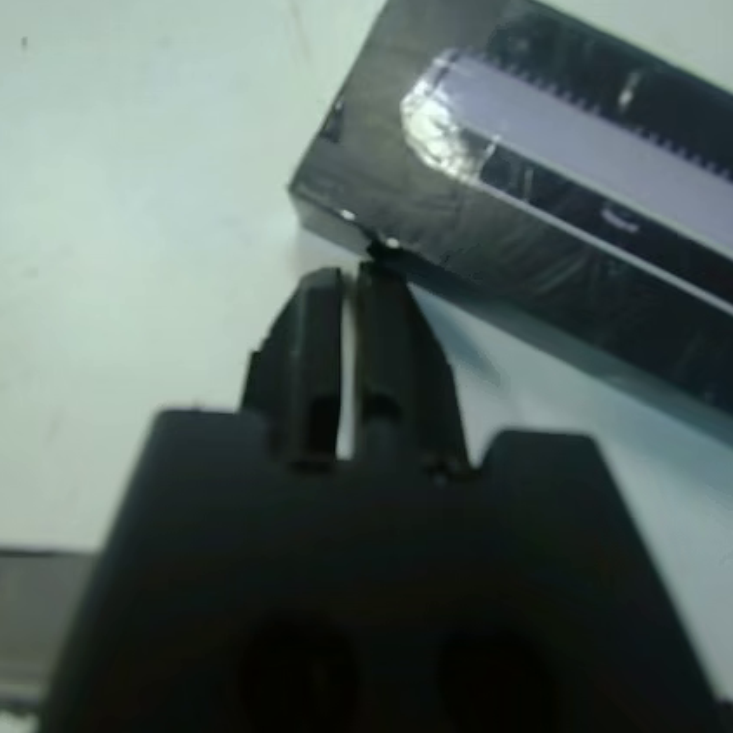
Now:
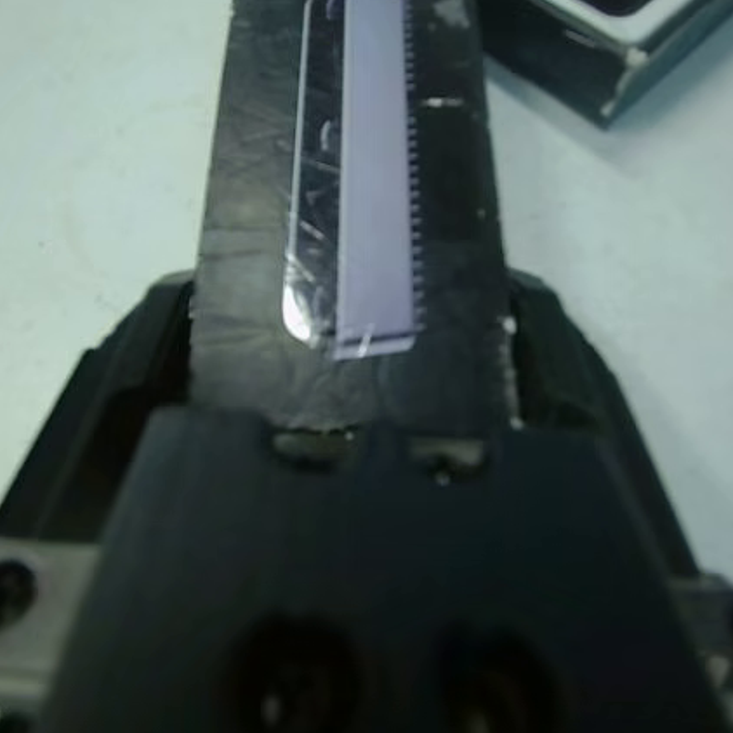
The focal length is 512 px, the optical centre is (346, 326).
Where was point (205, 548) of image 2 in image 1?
on the gripper
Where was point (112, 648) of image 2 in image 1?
on the gripper
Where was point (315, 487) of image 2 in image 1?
on the gripper
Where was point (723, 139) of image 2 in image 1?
out of view
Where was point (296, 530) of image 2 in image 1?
on the gripper
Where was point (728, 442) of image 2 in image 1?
out of view
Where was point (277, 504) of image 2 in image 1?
on the gripper
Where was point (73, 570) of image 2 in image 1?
on the gripper
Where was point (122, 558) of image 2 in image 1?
on the gripper
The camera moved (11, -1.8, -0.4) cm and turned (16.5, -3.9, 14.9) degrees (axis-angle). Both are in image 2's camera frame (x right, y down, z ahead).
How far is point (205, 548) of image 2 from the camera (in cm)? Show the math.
Same point in image 1: it moves with the camera, so can't triangulate
Depth by eye: about 4.5 cm
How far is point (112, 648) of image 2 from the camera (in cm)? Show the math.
Same point in image 1: it moves with the camera, so can't triangulate
Depth by eye: about 3.9 cm
